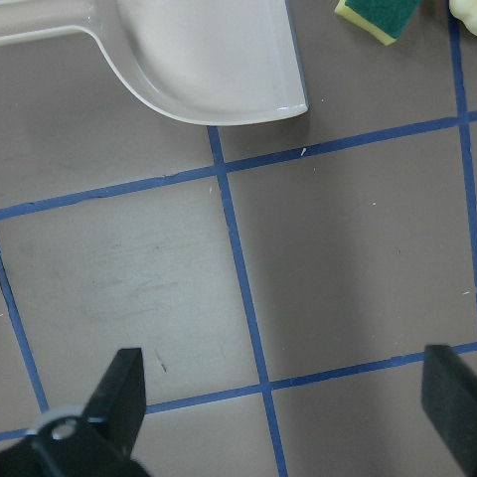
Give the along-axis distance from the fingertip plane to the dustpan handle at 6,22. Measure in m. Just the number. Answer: 0.224
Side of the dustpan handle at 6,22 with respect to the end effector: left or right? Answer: left
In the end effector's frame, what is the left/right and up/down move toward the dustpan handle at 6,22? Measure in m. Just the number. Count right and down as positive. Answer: (-0.201, -0.158)
